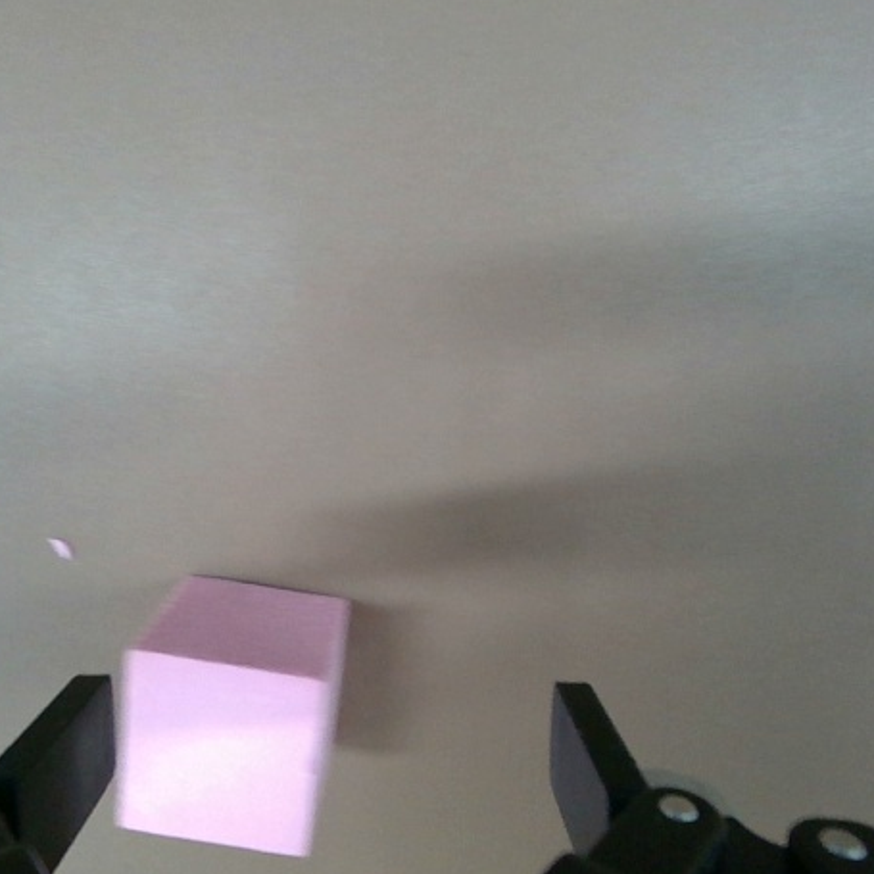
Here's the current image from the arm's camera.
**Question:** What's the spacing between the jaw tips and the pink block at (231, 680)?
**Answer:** My estimate: 67 mm.

